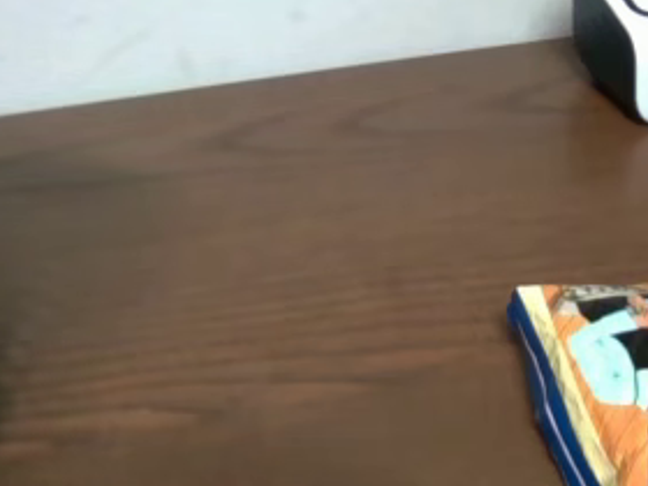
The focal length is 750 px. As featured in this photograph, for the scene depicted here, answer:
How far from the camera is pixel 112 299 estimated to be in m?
0.398

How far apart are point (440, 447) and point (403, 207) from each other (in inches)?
6.85

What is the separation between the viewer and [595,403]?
0.838ft

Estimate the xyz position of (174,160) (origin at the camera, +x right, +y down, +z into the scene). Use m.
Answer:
(-0.094, -0.052, 0.511)

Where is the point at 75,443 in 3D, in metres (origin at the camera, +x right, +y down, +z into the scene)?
(-0.101, 0.083, 0.320)

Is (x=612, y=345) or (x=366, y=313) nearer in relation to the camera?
(x=612, y=345)

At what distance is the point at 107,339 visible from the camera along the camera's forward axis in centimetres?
37.3

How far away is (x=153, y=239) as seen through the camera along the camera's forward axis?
0.437 m

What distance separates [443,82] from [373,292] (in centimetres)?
24.2

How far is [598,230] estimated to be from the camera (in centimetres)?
38.5

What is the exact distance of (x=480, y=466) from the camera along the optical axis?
27.5 cm

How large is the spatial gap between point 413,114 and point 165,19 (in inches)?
7.56

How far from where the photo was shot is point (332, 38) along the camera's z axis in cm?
58.8

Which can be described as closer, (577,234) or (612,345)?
(612,345)

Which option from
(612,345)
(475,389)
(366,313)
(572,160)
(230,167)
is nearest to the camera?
(612,345)

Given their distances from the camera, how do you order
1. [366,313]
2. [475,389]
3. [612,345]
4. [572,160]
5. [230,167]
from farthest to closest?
[230,167] → [572,160] → [366,313] → [475,389] → [612,345]

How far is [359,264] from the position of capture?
1.284 ft

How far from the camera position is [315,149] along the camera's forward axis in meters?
0.498

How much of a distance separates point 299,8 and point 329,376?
0.335m

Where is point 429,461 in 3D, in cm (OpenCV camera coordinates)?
(4.0, 8.4, 28.1)

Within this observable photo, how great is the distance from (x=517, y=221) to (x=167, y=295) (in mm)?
187

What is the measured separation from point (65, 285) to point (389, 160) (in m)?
0.198

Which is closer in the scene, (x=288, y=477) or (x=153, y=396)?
(x=288, y=477)
